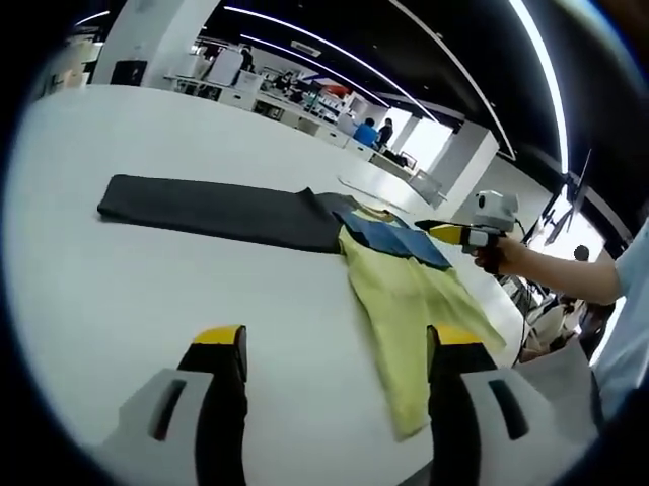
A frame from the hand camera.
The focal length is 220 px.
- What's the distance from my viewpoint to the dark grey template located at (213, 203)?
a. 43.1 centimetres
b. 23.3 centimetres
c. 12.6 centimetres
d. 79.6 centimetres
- b
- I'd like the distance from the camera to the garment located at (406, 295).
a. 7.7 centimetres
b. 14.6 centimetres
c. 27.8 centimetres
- c
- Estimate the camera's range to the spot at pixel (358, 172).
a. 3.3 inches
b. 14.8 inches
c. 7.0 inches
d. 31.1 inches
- d
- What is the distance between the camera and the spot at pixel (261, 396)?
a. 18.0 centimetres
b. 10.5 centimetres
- b
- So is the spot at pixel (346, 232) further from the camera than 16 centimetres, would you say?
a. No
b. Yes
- b
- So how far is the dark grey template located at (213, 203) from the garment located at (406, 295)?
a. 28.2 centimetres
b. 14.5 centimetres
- a
